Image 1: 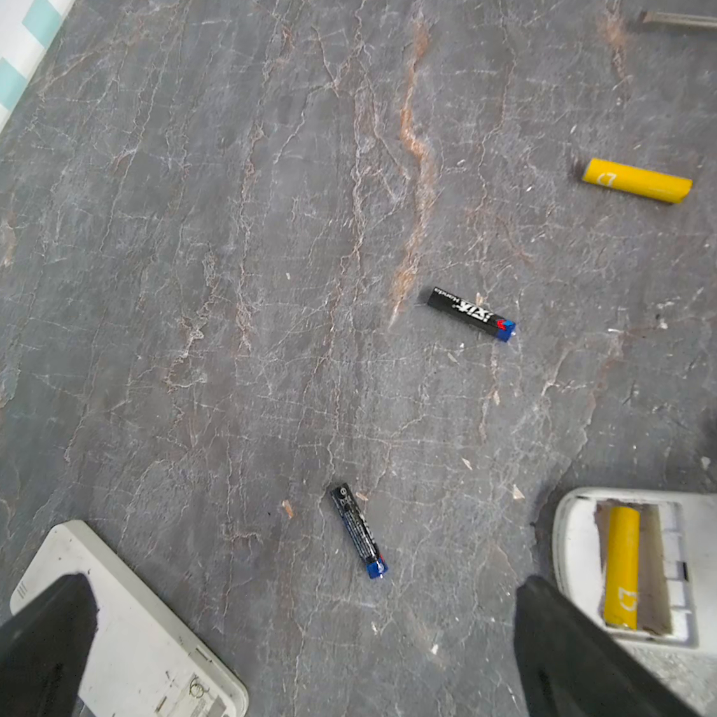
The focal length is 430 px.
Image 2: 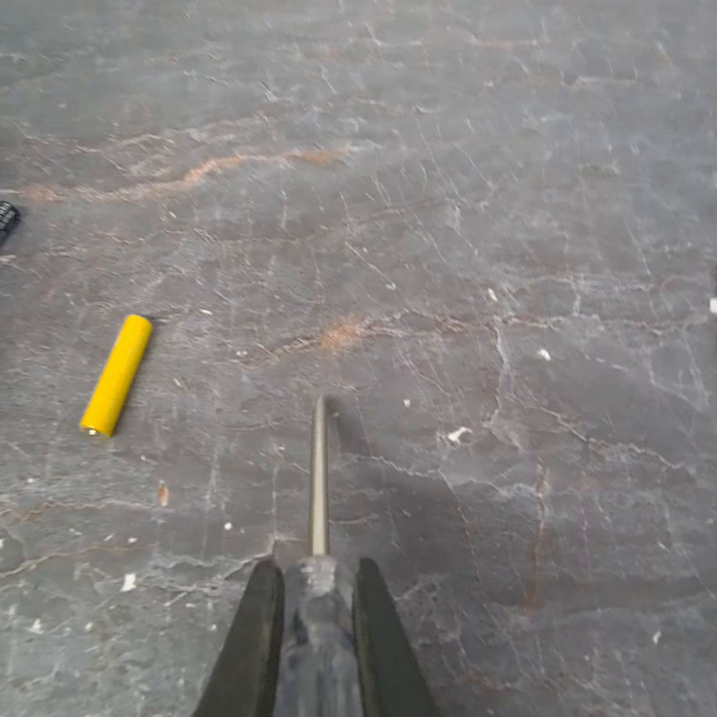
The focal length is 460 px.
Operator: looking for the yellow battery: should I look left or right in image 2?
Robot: Left
